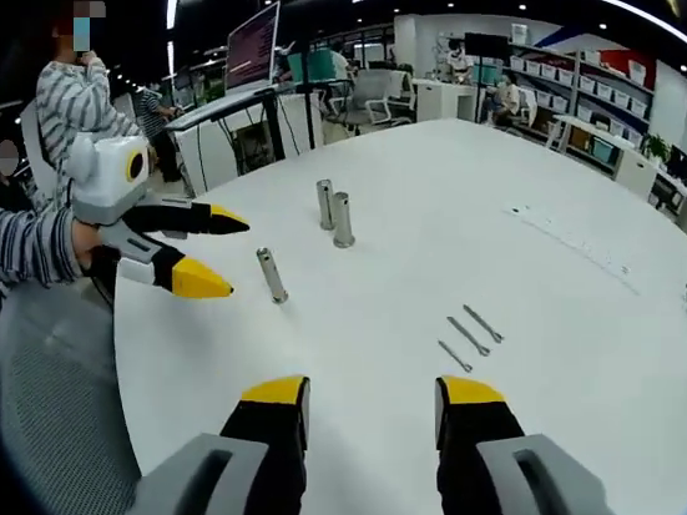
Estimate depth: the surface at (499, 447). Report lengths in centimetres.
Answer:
4.8
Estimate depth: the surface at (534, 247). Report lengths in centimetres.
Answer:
29.0
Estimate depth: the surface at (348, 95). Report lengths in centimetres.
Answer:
244.6
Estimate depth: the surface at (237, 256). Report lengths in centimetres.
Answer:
32.6
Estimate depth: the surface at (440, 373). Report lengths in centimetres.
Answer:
18.8
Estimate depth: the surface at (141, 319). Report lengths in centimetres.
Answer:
25.2
